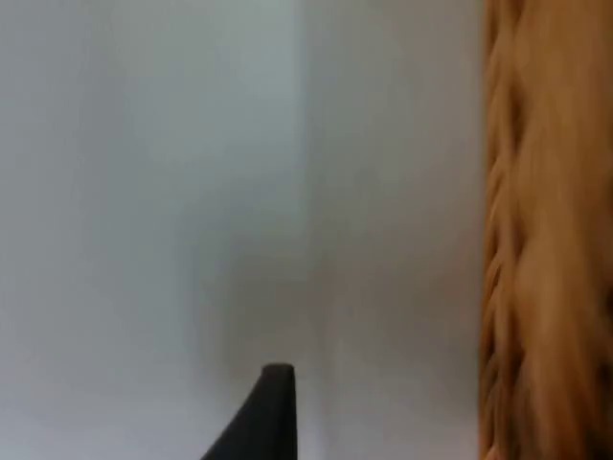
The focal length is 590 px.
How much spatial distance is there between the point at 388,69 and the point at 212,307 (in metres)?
0.08

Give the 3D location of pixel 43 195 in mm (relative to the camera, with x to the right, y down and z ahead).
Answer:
(-62, -10, 138)

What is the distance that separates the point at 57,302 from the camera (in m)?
0.14

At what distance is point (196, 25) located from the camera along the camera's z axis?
0.468 feet

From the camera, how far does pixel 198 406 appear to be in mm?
146

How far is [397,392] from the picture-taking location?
0.16 meters

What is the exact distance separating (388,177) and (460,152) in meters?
0.02

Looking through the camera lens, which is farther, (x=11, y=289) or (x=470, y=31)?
(x=470, y=31)

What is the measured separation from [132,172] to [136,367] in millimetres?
47

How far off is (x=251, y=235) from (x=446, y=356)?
0.06 m

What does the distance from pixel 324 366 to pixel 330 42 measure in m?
0.08

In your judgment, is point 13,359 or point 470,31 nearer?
point 13,359

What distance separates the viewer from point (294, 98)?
0.15 meters

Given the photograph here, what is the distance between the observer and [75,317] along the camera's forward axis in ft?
0.46

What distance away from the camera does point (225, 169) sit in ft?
0.48

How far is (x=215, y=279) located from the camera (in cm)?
14.9

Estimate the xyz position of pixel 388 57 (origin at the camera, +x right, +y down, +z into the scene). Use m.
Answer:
(0.021, -0.048, 0.156)

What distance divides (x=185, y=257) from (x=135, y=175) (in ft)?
0.08

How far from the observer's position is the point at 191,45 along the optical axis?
143 millimetres

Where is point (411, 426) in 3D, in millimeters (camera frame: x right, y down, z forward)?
(28, 51, 161)
